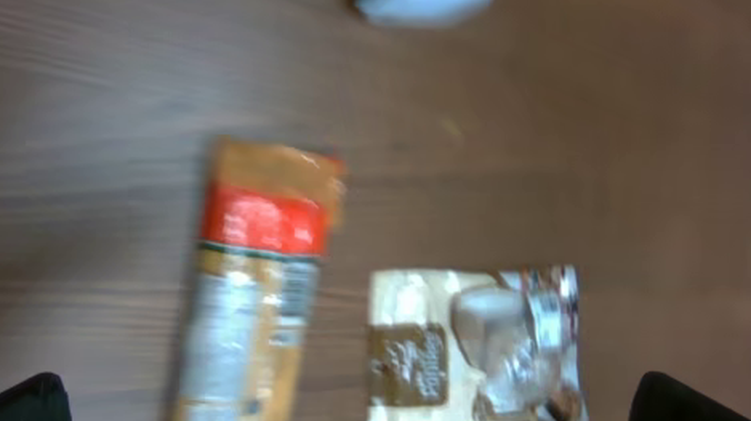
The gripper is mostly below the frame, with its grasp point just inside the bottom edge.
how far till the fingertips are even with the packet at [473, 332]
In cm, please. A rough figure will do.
31
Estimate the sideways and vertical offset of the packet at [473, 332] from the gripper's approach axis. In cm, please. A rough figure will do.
13 to the right and 23 down
